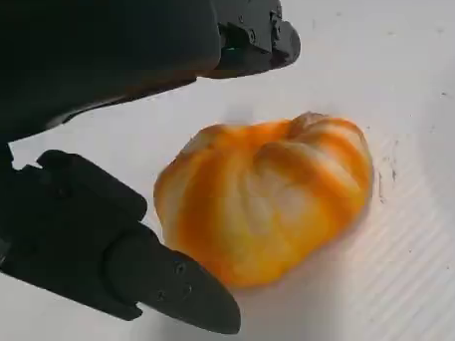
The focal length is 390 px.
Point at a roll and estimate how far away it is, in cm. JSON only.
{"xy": [271, 196], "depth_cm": 16.5}
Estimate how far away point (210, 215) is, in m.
0.163
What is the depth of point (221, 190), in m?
0.166
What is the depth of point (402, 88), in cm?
23.6
